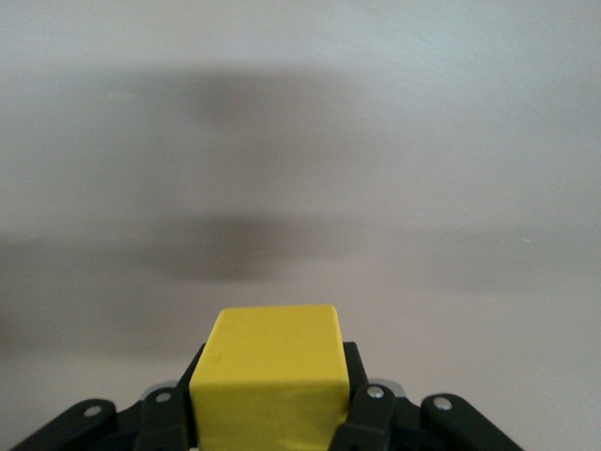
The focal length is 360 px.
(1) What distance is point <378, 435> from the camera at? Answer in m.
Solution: ~0.087 m
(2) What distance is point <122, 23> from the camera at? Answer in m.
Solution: ~0.229 m
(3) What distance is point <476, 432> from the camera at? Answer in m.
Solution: ~0.093 m
